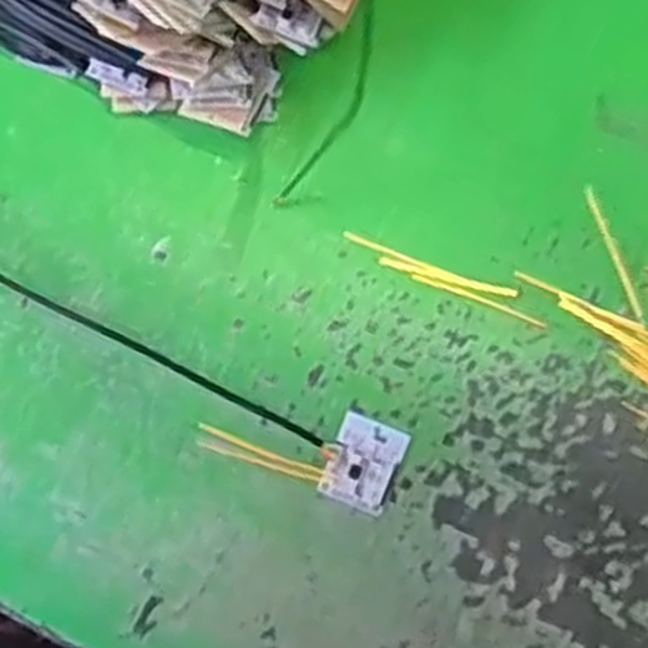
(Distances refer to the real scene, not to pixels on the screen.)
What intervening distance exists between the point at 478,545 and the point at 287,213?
0.475ft

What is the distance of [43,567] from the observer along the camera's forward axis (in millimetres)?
406

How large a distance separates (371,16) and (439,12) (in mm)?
28

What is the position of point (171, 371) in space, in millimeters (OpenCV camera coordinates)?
(-57, 18, 425)

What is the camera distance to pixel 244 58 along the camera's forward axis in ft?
1.477

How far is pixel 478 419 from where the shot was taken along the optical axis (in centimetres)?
42.8

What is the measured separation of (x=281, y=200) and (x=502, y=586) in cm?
16.7

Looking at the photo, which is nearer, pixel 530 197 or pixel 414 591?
pixel 414 591

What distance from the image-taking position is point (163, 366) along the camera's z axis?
0.426 m

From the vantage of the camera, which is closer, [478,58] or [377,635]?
[377,635]

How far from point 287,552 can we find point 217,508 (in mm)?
30

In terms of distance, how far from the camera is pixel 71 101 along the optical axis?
44.9cm

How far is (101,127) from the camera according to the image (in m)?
0.446

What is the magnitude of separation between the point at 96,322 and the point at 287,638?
0.137 meters

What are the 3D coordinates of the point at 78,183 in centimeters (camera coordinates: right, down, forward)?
(-9.7, -5.5, 44.2)

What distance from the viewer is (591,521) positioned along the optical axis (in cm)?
42.1

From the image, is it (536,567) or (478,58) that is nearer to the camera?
(536,567)

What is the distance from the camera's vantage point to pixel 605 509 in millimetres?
422

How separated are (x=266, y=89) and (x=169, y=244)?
7.4cm

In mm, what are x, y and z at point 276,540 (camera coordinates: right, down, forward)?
(-17, 79, 412)

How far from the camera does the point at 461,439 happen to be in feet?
1.397
